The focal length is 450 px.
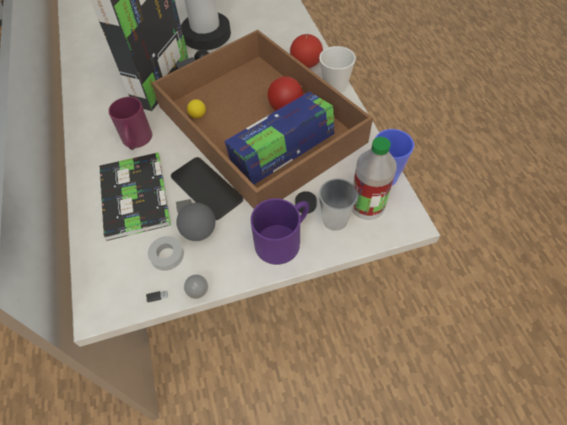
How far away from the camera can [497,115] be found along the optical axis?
6.346ft

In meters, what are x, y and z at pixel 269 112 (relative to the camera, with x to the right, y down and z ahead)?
(-0.033, -0.233, 1.053)

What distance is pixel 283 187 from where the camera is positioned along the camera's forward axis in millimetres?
889

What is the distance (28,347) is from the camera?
142.3 centimetres

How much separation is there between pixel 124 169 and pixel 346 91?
0.55 metres

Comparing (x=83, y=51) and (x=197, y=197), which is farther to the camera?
(x=83, y=51)

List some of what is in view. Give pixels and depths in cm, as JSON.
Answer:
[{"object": "bottle", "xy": [374, 180], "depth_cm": 78.1}, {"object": "ball", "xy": [196, 109], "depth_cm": 101.5}]

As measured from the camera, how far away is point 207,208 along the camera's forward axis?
2.751 feet

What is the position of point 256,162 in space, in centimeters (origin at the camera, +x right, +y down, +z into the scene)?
(-5.4, -9.9, 88.8)

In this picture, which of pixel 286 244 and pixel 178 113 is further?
pixel 178 113

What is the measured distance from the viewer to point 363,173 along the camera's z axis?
2.580 ft

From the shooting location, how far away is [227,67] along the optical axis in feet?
3.69

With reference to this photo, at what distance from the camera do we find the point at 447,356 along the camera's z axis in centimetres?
138.2

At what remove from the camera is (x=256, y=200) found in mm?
857

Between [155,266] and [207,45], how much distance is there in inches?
25.24

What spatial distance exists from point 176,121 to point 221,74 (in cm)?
19.4

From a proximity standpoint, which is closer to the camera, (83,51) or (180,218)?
(180,218)

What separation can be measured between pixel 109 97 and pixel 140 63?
180mm
